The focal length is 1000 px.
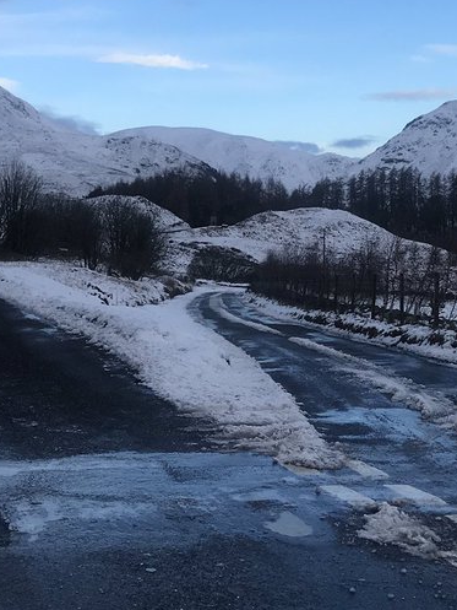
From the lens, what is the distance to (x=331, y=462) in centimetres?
945

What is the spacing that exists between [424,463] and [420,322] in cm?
1862

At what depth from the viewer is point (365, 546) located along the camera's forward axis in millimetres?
6940

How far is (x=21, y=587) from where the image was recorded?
6.16 metres

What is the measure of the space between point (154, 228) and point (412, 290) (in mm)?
28000

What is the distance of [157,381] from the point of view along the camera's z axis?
14.0 metres

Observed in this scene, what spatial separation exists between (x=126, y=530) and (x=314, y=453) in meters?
2.91

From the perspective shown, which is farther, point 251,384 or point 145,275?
point 145,275

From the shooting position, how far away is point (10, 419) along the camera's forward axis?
37.5 ft

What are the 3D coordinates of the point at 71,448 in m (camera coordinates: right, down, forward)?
(-1.50, 1.36, 9.88)

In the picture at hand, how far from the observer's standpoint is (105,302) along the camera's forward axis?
28.5 m

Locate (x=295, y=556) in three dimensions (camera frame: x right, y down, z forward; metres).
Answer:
(0.44, 1.61, 6.72)

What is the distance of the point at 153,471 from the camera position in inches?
353

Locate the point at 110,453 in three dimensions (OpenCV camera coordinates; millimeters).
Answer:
(-1103, 1378, 9665)

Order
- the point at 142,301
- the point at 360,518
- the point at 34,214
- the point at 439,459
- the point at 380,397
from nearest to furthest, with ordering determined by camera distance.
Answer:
the point at 360,518, the point at 439,459, the point at 380,397, the point at 142,301, the point at 34,214

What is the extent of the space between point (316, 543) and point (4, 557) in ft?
6.77

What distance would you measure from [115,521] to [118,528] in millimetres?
180

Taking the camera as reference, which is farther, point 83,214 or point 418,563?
point 83,214

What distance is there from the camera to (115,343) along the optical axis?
17.9 m

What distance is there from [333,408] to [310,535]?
573 centimetres

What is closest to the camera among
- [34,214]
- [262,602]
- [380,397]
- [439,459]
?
[262,602]

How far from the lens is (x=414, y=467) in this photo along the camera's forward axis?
371 inches

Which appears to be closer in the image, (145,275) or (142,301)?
(142,301)
